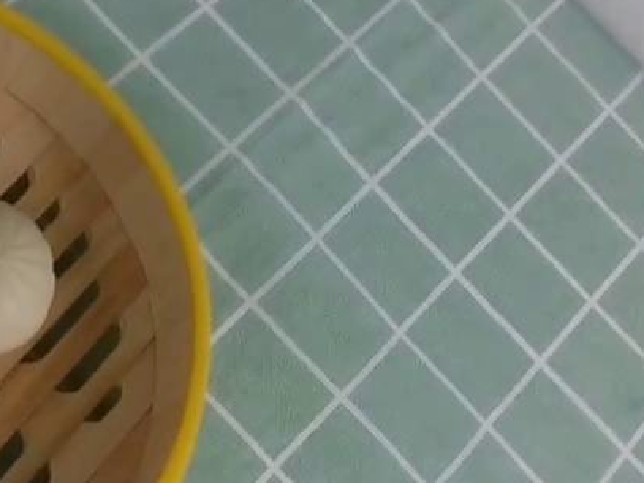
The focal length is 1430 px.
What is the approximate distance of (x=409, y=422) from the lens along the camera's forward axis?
0.545 meters

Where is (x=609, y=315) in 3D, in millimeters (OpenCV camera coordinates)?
(115, 31, 610)

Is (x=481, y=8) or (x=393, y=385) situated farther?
(x=481, y=8)

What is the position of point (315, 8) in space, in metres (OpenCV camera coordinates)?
(-0.003, -0.095, 0.603)

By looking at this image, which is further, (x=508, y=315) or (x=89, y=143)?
(x=508, y=315)

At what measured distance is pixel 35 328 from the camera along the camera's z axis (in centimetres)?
43.0

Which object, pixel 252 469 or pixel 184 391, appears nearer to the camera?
pixel 184 391

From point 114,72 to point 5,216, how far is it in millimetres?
131

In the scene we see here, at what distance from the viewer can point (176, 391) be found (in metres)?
0.432

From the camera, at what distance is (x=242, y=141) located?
560 mm

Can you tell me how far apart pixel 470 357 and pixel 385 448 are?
0.188ft

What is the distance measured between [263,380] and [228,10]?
15.5cm

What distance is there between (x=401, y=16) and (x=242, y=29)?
0.249ft

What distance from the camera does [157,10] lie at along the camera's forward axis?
56.6 centimetres

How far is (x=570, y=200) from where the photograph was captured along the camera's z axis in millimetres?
625

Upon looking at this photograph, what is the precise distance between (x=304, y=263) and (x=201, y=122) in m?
0.067

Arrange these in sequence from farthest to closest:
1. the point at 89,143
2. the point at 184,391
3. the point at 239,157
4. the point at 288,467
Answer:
the point at 239,157, the point at 288,467, the point at 89,143, the point at 184,391

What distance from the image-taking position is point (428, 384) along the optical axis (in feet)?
1.824

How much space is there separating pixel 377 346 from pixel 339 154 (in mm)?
80

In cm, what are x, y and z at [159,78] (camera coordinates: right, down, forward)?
(-6.2, -6.3, 55.4)

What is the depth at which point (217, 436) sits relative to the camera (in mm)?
506

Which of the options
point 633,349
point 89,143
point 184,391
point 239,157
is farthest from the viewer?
point 633,349

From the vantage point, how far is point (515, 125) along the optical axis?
0.627m
